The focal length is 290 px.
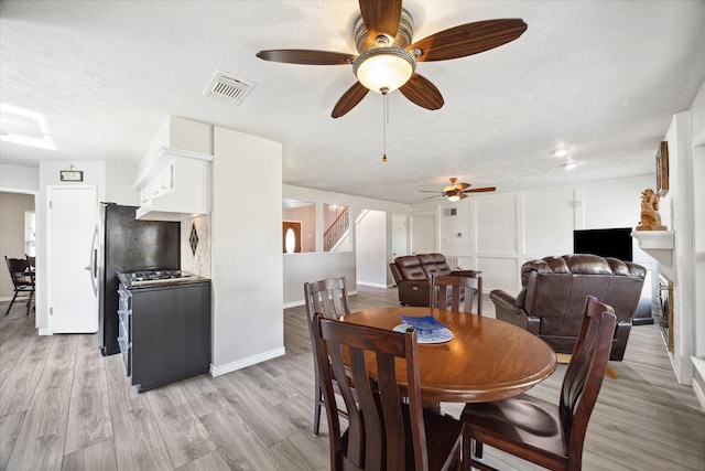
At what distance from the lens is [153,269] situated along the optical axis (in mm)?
3580

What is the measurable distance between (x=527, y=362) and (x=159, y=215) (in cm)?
376

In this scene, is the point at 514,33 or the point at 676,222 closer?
the point at 514,33

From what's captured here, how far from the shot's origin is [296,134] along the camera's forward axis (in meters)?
3.19

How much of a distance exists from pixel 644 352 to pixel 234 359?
464 cm

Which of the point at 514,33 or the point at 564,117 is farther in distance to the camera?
the point at 564,117

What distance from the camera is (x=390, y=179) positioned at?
5527 mm

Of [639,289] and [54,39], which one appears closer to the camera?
[54,39]

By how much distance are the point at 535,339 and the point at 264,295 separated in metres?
2.58

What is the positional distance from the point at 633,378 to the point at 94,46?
4.99 metres

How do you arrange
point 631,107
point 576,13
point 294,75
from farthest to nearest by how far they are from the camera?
point 631,107 > point 294,75 > point 576,13

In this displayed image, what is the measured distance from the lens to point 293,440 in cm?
192

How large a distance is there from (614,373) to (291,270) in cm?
514

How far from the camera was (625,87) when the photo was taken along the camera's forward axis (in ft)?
7.45

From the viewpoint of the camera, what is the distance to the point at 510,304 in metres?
3.13

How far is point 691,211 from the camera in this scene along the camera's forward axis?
253cm

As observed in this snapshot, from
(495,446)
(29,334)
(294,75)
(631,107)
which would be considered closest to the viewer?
(495,446)

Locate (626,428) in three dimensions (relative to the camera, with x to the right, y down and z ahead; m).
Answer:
(1.90, 1.34, 2.01)

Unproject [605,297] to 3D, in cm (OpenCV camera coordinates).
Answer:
(237, 58, 271)

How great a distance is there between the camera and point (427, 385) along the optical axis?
1075 mm

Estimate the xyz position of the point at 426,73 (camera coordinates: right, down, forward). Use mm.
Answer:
(528, -1149, 2055)

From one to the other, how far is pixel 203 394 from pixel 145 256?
1.96 meters

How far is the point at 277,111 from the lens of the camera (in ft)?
8.67
